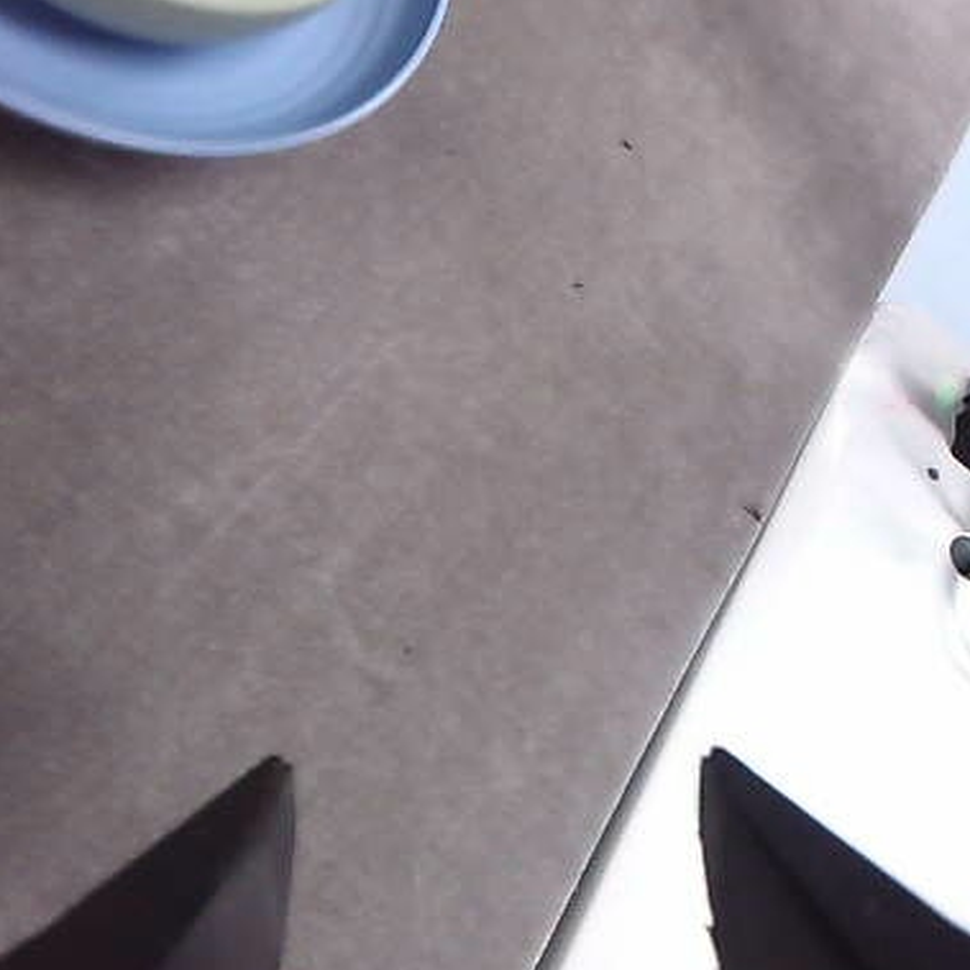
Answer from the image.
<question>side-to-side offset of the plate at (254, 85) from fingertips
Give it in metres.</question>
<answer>left: 0.084</answer>
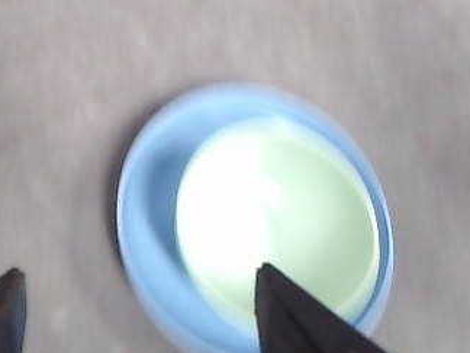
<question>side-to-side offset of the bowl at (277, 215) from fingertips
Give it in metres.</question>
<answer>right: 0.098</answer>
